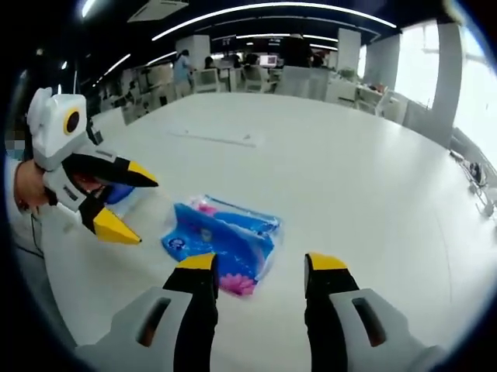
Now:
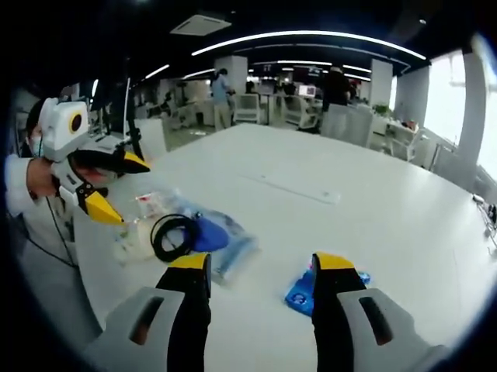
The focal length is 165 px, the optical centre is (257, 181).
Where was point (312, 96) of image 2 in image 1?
[273, 65]
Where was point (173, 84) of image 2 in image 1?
[137, 73]
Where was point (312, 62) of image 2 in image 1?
[276, 34]
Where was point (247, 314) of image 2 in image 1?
[133, 258]
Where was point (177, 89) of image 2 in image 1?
[141, 77]
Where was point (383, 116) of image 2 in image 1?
[349, 81]
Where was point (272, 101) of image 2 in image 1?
[233, 75]
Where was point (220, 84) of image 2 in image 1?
[182, 64]
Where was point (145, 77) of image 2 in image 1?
[108, 71]
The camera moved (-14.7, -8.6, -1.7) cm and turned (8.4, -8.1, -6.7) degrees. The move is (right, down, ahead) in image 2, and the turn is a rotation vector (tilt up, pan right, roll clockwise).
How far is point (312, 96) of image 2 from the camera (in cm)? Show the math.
In image 1: (273, 65)
Lens distortion: too large to triangulate
Depth ≈ 290.7 cm
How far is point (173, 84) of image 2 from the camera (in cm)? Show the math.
In image 1: (137, 73)
Lens distortion: too large to triangulate
Depth ≈ 435.8 cm
